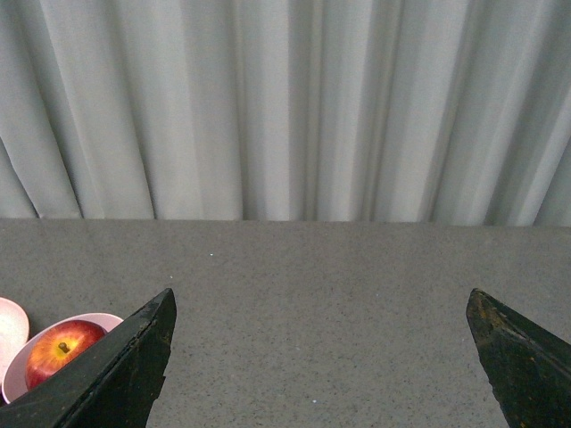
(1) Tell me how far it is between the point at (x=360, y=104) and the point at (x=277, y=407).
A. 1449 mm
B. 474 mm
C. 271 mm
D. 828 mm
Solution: B
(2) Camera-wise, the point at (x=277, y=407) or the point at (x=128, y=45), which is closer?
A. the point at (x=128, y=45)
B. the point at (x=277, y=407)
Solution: B
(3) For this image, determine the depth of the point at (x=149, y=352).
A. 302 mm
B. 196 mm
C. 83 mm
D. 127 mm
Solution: C
